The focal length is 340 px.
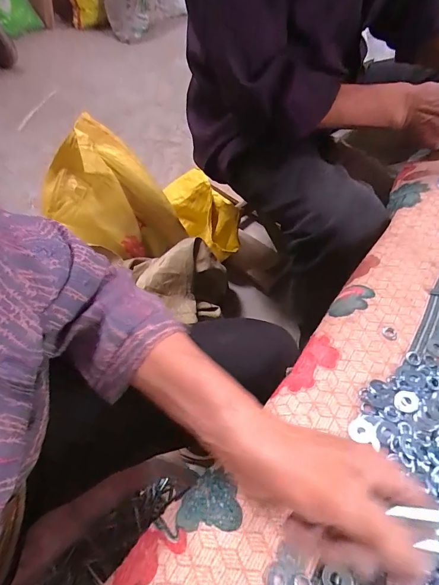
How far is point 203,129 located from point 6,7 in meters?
1.852

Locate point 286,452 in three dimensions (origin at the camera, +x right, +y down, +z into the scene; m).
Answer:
(0.040, 0.094, 0.203)

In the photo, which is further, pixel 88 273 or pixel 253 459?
pixel 88 273

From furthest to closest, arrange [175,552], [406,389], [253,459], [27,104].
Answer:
[27,104], [406,389], [175,552], [253,459]

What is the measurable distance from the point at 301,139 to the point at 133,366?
1.535ft

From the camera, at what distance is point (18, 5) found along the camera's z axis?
1.804 metres

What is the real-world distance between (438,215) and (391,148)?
0.302 m

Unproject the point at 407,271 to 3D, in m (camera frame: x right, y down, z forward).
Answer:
(0.216, -0.024, 0.396)

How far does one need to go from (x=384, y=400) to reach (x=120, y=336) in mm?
238

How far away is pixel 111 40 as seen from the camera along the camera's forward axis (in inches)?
74.16

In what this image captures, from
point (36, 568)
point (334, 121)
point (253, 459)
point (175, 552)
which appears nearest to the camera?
point (253, 459)

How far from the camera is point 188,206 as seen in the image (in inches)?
39.38

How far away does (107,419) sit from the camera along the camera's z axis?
0.424 meters

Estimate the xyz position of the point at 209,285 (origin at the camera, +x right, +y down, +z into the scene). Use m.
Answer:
(-0.025, -0.018, 0.832)

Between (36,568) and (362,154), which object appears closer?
(36,568)

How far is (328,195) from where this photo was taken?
469 mm

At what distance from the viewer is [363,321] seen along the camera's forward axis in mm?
358

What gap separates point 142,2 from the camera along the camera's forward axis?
5.664 feet

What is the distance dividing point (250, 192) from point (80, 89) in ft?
4.638

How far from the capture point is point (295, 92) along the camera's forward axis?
19.22 inches

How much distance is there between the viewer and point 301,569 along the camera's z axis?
0.246 meters

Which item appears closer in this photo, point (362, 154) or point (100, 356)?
point (100, 356)

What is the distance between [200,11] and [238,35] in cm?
10.3
